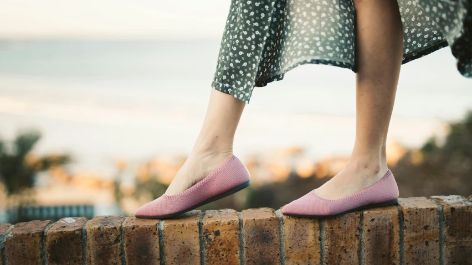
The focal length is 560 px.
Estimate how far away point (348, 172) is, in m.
1.159
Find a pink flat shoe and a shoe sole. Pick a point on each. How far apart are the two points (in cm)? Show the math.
Pink flat shoe: at (346, 203), depth ≈ 112.2 cm
Shoe sole: at (349, 211), depth ≈ 112.7 cm
Gap in the image plane ≈ 1.7 cm
Depth gap = 112.7 - 112.2 = 0.5 cm
Distance = √(gap in the image plane² + depth gap²) = √(1.7² + 0.5²) = 1.8 cm
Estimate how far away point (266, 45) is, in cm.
112.5
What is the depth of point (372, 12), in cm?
106.9
